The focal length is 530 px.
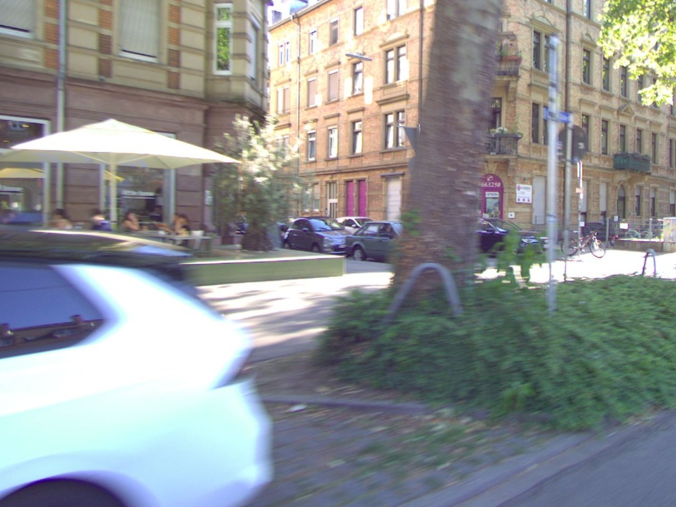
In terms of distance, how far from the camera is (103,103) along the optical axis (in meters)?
14.2

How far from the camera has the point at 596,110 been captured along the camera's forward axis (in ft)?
93.8

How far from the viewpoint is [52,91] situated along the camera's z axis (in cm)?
1363

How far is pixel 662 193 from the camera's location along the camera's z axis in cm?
3402

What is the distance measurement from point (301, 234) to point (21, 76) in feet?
33.0

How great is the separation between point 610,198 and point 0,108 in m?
29.4

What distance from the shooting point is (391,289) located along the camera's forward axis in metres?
5.11

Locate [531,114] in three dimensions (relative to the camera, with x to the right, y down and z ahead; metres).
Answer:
(9.64, -6.65, 25.37)

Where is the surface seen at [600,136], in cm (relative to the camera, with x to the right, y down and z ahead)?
(1503, -644, 2894)

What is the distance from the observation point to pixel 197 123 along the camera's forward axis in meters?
15.6

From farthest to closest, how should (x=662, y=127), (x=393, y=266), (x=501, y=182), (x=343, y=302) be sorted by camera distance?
(x=662, y=127), (x=501, y=182), (x=343, y=302), (x=393, y=266)

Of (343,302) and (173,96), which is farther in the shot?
(173,96)

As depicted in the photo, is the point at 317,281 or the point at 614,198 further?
the point at 614,198

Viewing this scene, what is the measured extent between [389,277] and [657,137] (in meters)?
36.3

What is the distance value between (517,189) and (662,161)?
16043 millimetres

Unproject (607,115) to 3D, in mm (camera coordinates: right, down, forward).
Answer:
(15688, -7665, 29302)

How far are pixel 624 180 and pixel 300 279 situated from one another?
90.2 feet

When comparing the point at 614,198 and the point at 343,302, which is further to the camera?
the point at 614,198

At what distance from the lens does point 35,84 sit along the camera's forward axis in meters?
13.3

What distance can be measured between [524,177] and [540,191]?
1.78 meters

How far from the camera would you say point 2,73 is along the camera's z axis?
12865 mm

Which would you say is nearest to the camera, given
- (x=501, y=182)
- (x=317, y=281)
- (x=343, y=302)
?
(x=343, y=302)

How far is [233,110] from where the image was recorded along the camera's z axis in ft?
52.0
